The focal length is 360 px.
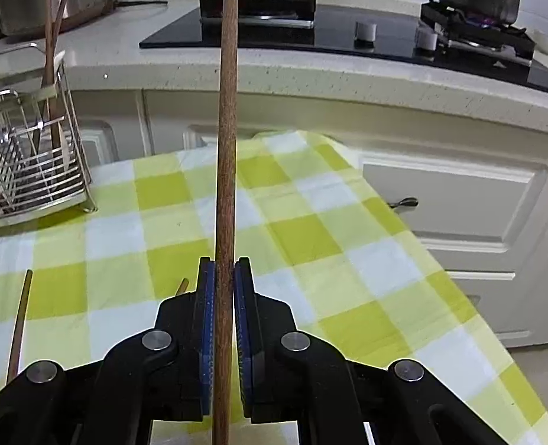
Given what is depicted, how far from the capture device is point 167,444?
193 millimetres

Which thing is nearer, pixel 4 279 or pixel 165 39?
pixel 4 279

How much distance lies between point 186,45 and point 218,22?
0.144 meters

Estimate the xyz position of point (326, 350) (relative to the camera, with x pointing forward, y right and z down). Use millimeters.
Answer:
(79, 12, 29)

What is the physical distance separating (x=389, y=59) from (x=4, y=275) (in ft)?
1.765

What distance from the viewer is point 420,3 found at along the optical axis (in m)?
0.827

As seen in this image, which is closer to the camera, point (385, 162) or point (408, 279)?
point (408, 279)

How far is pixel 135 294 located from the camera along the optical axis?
280mm

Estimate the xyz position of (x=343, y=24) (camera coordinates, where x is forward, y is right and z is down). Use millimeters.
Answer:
(611, 144, -367)

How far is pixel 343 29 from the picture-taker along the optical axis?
576mm

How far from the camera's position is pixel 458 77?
1.440 feet

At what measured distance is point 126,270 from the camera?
29.6cm

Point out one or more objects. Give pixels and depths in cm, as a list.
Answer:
- checked tablecloth (336,240): 34.1 cm

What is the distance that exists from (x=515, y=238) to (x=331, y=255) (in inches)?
19.76

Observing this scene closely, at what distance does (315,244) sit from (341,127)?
0.733 feet

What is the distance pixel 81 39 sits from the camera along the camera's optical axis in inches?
22.28

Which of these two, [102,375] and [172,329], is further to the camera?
[172,329]

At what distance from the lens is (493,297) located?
28.14 inches
